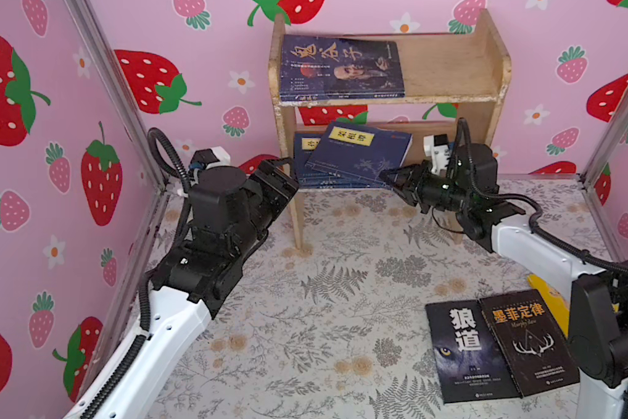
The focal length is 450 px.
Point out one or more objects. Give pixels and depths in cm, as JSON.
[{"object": "black antler cover book", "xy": [518, 322], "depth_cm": 94.6}, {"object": "black wolf cover book", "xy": [471, 367], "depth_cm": 88.6}]
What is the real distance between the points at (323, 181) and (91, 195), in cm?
48.6
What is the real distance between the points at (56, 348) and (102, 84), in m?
0.567
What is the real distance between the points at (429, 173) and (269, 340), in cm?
47.9
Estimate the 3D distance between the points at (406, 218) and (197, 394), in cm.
62.6
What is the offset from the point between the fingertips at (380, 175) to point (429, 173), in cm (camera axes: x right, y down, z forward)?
8.6, 0.1, -5.5
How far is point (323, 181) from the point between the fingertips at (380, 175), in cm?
11.7
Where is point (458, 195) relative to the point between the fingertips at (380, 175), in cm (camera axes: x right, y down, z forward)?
12.8, 4.6, -10.0
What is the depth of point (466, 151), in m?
0.706
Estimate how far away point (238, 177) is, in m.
0.546
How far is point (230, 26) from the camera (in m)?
0.955
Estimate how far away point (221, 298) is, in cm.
54.4
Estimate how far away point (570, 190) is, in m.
1.224
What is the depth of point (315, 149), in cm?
94.1
